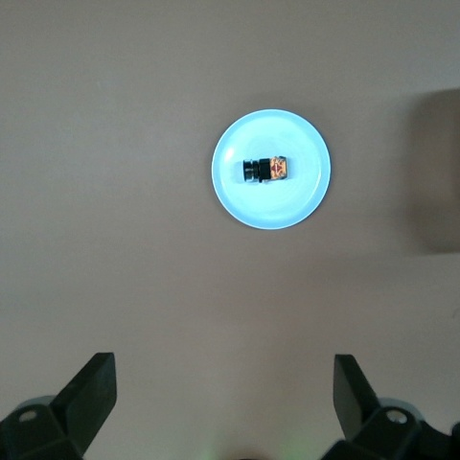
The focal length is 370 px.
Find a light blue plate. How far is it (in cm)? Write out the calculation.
Pixel: (271, 205)
Opposite edges: (229, 211), (313, 127)
Size in the image = sqrt((313 - 229)^2 + (211 - 127)^2) = 119 px
Real size ≈ 18.5 cm
Depth = focal length * real size / size in the image = 370 * 18.5 / 119 = 57.5 cm
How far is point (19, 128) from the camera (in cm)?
60.2
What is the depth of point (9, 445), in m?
0.093
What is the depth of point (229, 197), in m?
0.599
